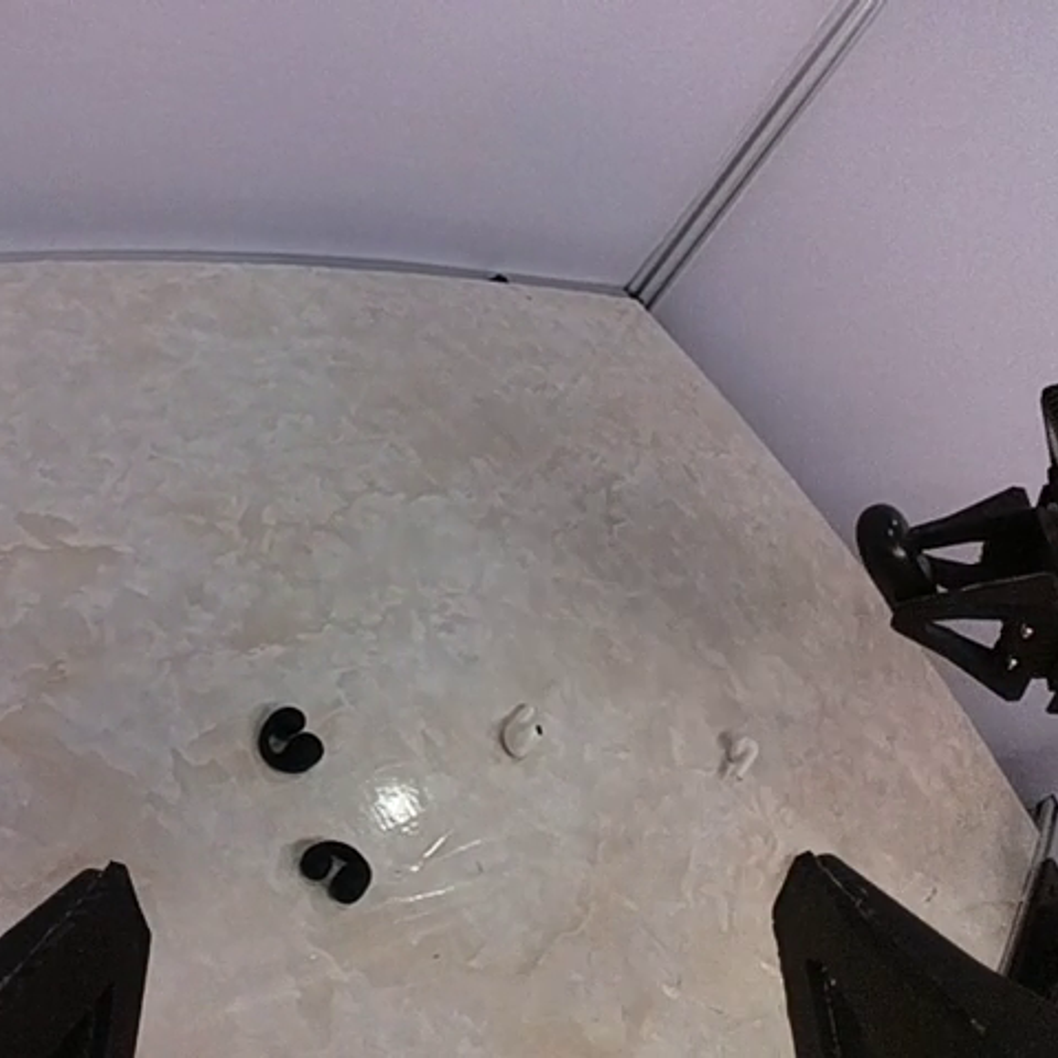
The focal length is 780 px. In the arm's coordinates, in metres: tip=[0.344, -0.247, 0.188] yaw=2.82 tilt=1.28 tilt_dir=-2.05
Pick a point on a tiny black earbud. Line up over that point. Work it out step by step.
Tiny black earbud: at (292, 750)
Spot straight below the gripper: (205, 1039)
Gap right in the picture ~ 0.018 m
Gap up in the picture ~ 0.114 m
Picture right, in the arm's axes = (cos(yaw), sin(yaw)) = (cos(2.82), sin(2.82)) = (-0.949, 0.316)
Picture up, in the arm's axes = (-sin(yaw), cos(yaw)) = (-0.316, -0.949)
Move = gap right * picture right + gap up * picture up = 0.018 * (-0.949, 0.316) + 0.114 * (-0.316, -0.949) = (-0.053, -0.102) m
Target = tip + move = (0.344, -0.247) + (-0.053, -0.102) = (0.291, -0.349) m
Length of the move = sqrt((-0.053)**2 + (-0.102)**2) = 0.115 m
Lined up to begin with (within 0.02 m)? 0.115 >= 0.02, so no
